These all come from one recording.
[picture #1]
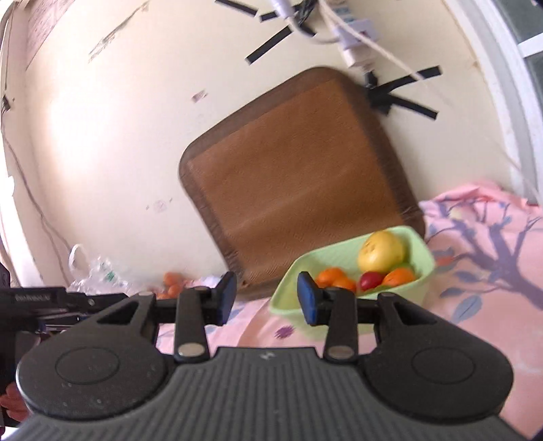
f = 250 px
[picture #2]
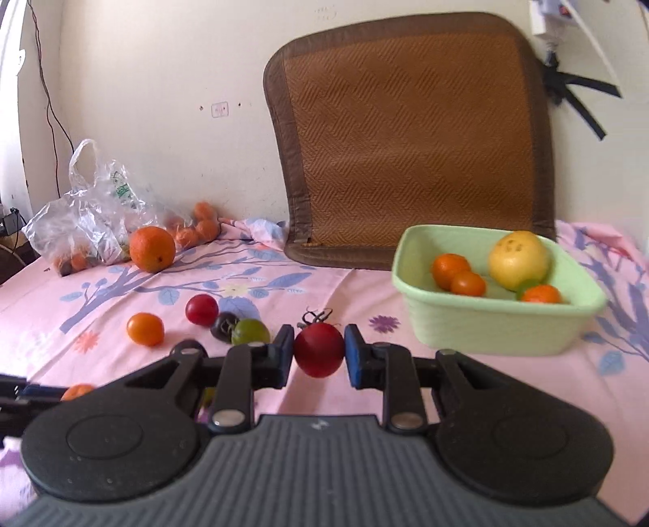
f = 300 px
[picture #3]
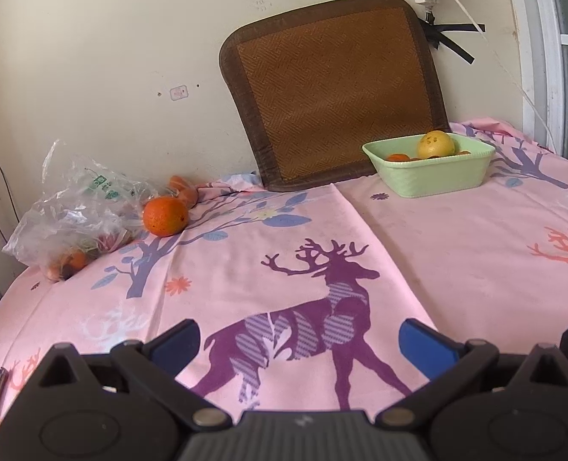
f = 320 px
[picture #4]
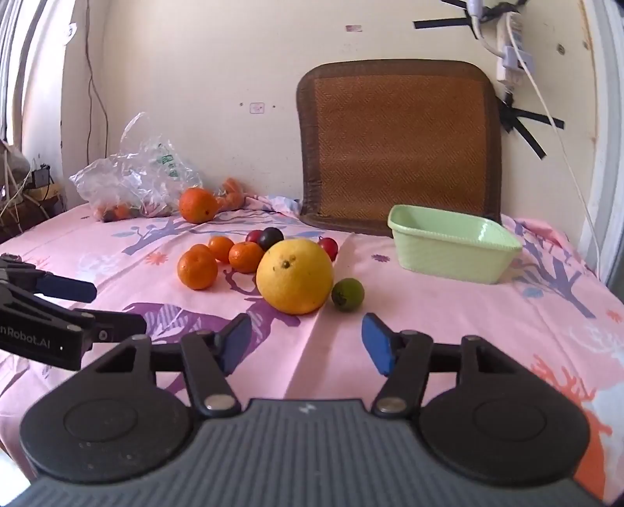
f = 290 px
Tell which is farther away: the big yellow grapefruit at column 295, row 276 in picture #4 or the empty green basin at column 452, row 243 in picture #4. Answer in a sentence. It's the empty green basin.
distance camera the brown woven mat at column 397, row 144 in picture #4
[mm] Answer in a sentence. Its depth is about 486 millimeters.
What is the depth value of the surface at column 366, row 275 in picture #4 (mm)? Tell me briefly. Maybe 315 millimeters.
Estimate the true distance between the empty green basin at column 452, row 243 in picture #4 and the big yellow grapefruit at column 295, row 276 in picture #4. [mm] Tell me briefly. Roughly 184 millimeters.
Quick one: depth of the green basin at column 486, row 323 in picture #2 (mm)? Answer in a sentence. It's roughly 171 millimeters from the lens.
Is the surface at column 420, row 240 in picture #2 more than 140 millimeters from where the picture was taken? Yep.
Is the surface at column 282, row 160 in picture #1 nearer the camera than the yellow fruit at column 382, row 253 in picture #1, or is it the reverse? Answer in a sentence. The yellow fruit at column 382, row 253 in picture #1 is nearer the lens.
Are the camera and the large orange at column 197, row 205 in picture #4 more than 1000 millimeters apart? Nope.
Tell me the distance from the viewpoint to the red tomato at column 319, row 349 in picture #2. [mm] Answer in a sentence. The camera is 125 millimeters from the red tomato at column 319, row 349 in picture #2.
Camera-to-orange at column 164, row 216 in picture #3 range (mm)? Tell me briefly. Somewhere near 446 millimeters.
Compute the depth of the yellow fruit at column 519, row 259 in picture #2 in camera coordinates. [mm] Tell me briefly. Close to 235 millimeters.
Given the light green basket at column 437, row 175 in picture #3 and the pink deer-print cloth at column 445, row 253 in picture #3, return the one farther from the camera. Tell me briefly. Farther: the light green basket
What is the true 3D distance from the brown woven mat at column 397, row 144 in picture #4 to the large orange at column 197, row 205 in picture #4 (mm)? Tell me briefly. Around 366 millimeters, point to point.
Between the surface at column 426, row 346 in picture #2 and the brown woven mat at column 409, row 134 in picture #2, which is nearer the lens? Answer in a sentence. It looks like the surface at column 426, row 346 in picture #2 is nearer.
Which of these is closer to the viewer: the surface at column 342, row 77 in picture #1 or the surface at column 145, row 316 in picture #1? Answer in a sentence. The nearer one is the surface at column 145, row 316 in picture #1.
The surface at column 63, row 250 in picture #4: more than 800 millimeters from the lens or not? Nope.
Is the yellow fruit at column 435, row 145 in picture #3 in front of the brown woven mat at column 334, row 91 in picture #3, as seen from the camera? Yep.
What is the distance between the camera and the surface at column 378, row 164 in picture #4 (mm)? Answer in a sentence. I'd say 509 millimeters.
